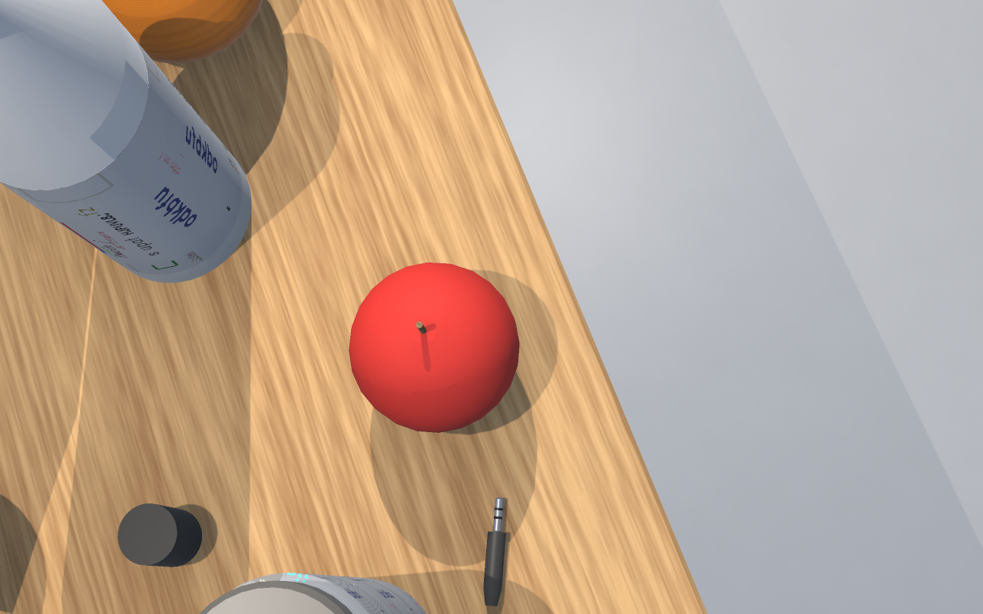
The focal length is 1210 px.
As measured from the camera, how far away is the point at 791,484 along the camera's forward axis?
1318 mm

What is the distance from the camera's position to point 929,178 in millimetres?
1383

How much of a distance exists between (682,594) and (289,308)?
0.674ft

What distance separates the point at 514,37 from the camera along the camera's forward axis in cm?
146.9

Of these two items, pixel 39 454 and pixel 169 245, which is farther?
pixel 39 454

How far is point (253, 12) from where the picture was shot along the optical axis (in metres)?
0.531

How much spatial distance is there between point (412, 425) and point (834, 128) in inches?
41.62

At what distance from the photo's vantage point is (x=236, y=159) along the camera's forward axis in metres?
0.548

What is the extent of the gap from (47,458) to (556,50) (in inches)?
41.11

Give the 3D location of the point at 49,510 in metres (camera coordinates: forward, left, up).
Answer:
(0.518, 0.189, -0.087)

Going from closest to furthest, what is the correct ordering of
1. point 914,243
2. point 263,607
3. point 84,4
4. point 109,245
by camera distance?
point 263,607 → point 84,4 → point 109,245 → point 914,243

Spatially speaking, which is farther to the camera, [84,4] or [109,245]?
[109,245]

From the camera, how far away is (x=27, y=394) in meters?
0.531

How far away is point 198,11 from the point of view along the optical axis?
1.655 feet

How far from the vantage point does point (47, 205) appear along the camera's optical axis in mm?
432

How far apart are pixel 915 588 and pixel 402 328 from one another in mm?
997

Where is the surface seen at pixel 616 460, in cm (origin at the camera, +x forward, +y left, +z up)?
(50.2, -5.2, -6.3)
